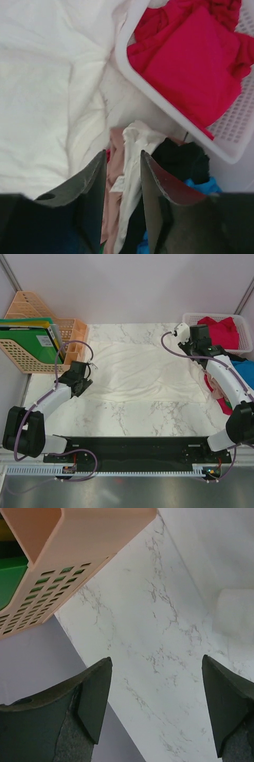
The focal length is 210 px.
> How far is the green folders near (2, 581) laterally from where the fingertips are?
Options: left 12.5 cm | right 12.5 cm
left 12.5 cm
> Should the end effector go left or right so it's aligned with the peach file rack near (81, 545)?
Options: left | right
left
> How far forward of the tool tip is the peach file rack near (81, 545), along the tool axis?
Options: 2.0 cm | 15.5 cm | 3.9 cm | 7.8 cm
7.8 cm
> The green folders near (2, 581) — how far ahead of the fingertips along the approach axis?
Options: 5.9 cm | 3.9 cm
5.9 cm
